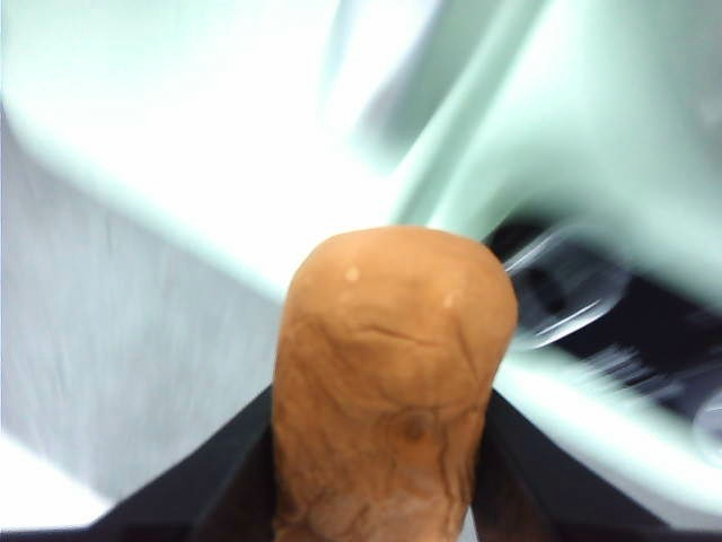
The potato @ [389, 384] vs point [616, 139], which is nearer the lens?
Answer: The potato @ [389, 384]
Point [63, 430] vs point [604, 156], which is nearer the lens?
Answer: Point [604, 156]
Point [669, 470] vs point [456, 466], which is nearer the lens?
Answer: Point [456, 466]
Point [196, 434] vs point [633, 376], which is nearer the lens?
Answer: Point [633, 376]
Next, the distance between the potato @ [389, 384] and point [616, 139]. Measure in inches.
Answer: 5.0 in
